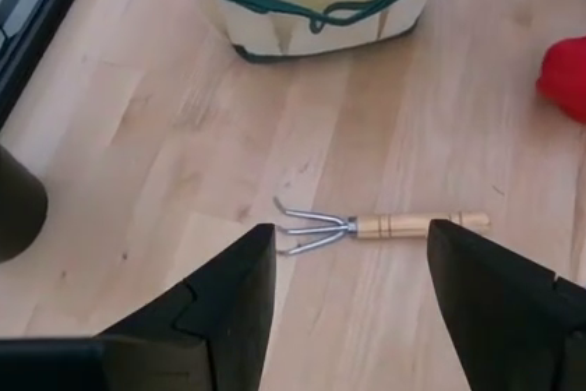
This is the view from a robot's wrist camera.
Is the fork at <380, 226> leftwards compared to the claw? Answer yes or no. no
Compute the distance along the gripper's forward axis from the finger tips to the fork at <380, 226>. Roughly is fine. 0.20 metres
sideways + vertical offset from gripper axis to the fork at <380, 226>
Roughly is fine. 0.04 metres right, then 0.10 metres down
